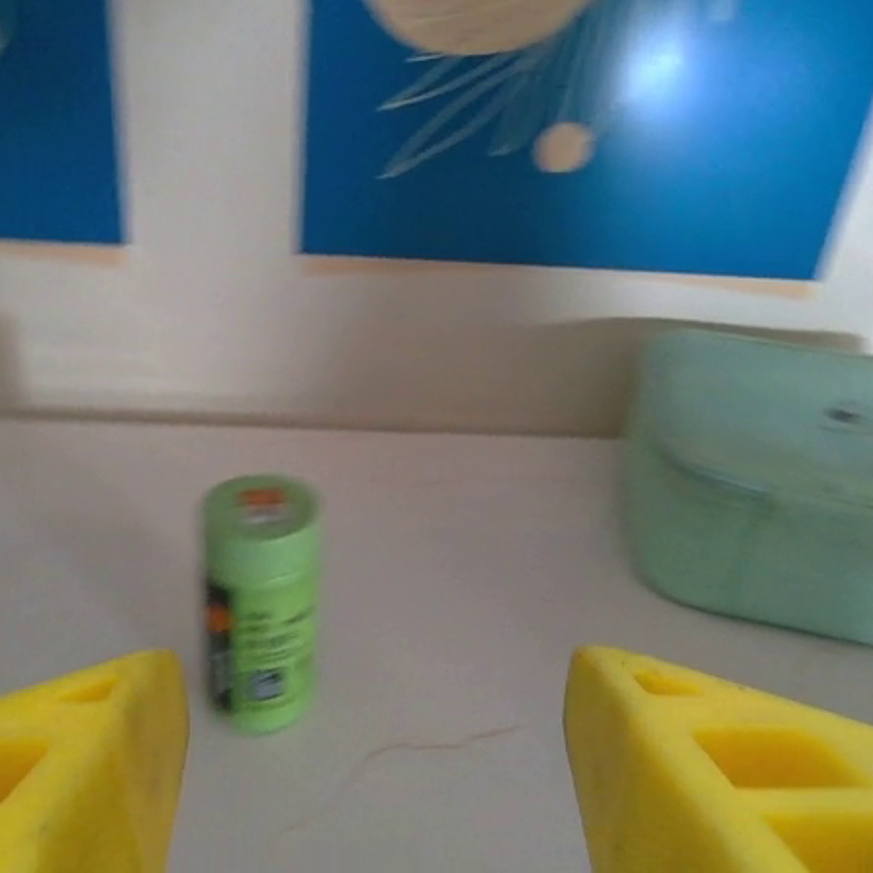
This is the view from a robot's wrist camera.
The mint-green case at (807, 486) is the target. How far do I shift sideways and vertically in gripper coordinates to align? You'd move 0.228 m right and 0.140 m down.
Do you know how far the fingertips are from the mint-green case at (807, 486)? Close to 0.382 m.
